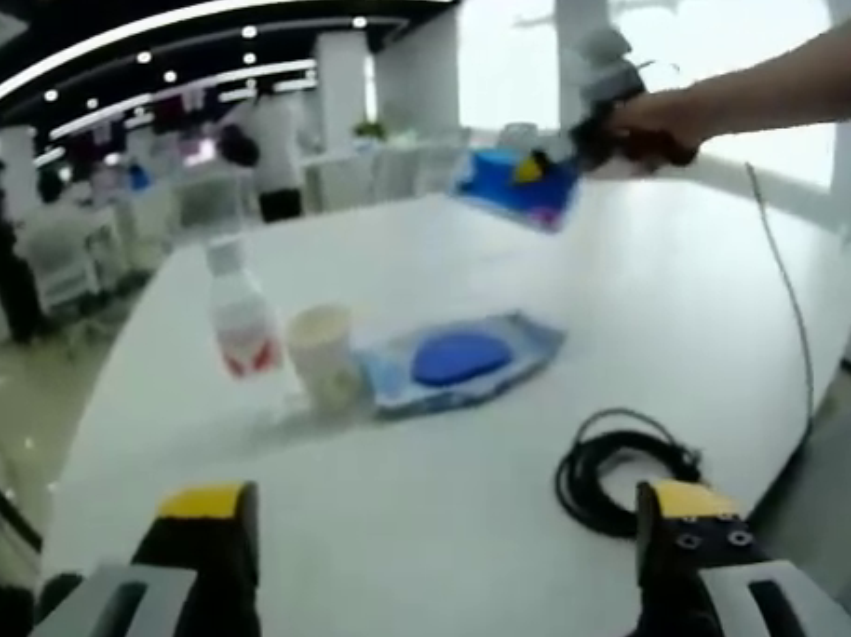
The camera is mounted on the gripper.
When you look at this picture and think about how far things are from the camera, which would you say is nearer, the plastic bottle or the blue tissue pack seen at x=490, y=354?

The plastic bottle sits closer.

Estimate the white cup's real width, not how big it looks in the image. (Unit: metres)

It measures about 0.050 metres.

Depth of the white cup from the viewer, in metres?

I'd estimate 0.341 metres.

